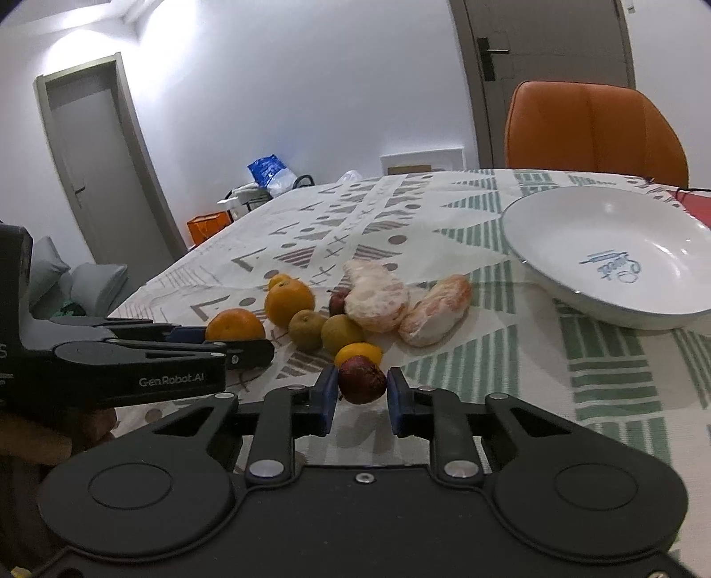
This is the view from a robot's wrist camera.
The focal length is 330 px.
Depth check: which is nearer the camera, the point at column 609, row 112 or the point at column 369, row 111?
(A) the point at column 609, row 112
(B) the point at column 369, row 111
(A)
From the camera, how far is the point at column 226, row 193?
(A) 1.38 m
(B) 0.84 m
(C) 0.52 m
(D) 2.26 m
(D)
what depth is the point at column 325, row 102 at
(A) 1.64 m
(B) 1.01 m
(A)
